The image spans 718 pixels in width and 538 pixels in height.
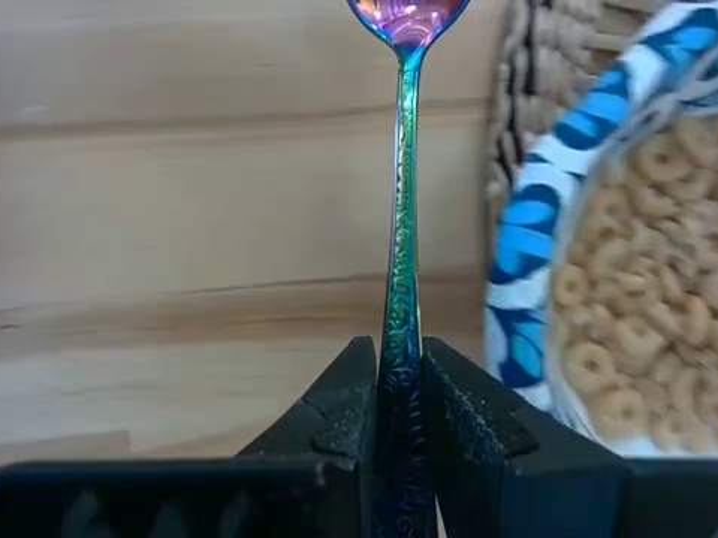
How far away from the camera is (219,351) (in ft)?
0.533

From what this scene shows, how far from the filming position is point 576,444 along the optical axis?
2.41 inches

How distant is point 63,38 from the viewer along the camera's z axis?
0.153m

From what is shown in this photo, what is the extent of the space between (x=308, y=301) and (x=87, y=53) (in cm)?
10.7

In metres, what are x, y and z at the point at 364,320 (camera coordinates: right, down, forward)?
(0.002, 0.018, 0.167)

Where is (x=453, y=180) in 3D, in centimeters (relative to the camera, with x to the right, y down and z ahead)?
(3.2, -3.0, 16.7)

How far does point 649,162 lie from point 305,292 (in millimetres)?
121

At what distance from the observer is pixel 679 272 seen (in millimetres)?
162

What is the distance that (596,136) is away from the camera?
0.129 meters

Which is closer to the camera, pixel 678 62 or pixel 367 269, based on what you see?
pixel 678 62

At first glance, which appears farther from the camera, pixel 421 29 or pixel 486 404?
pixel 421 29

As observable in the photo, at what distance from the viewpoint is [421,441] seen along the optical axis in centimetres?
8.9

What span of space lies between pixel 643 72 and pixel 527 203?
4.7cm

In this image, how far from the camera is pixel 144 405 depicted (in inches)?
6.32

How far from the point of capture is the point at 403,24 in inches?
4.43

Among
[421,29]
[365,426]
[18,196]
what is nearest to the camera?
[365,426]

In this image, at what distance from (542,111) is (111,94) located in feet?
0.469
